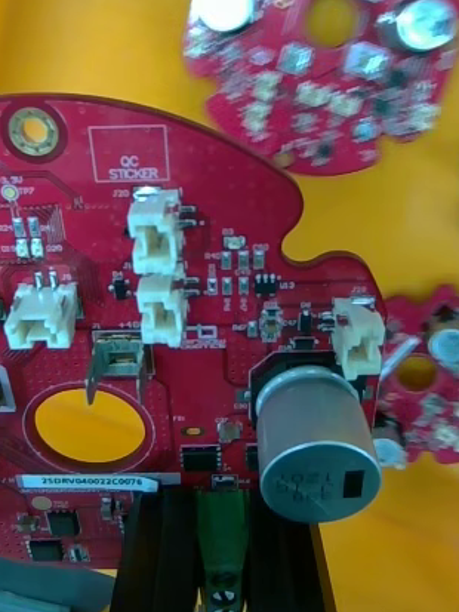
Query: Which one's nearer, the surface at 147,15 or the surface at 419,534?
Result: surface at 147,15
Query: How far is the surface at 227,119 from me, looking through this camera in cm? Number only.
Result: 20.0
Query: Let me check the distance from the surface at 147,15 to the surface at 283,147. In cm, please. Number only.
Result: 6.7
Query: Need the camera-distance difference: the surface at 283,147 minus the surface at 412,9. In cm, please. Number only.
Result: 3.2
Query: Could you estimate how far the surface at 122,80 is from the camera in cm? Number only.
Result: 20.8
Query: Length of the straight line joining the surface at 419,534 and the surface at 412,9 in cm? Number only.
Result: 27.6
